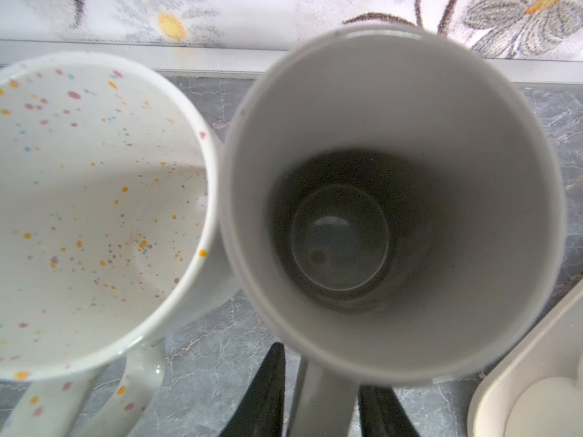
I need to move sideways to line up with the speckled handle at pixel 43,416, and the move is 80 mm to the left.
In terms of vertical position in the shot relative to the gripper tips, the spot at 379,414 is further down.
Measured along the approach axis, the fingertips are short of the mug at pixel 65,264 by 22 mm.
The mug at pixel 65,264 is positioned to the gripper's left.
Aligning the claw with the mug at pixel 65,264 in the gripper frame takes 109 mm to the left and 23 mm up.
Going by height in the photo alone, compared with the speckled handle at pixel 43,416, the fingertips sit higher.
